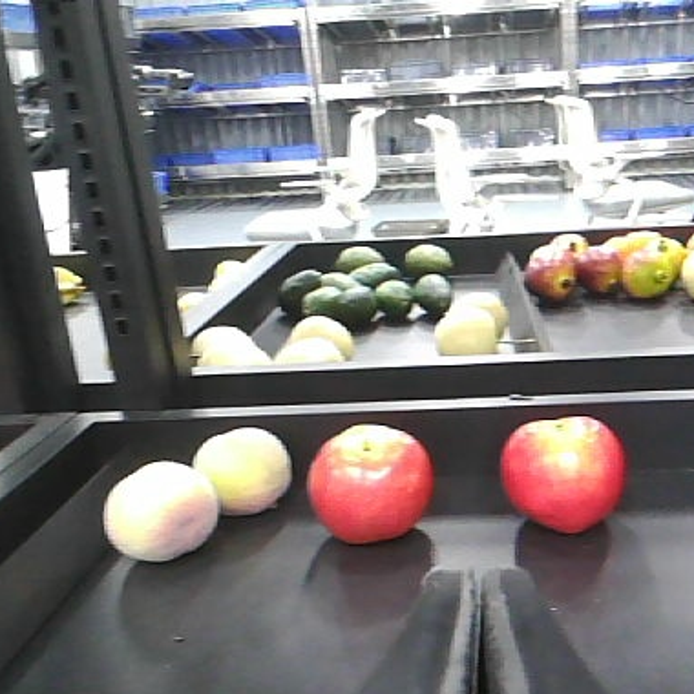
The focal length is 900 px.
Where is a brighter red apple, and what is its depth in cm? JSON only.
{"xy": [563, 466], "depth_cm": 69.1}
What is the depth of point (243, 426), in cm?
82.8
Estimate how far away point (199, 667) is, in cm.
59.3
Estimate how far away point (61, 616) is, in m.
0.66
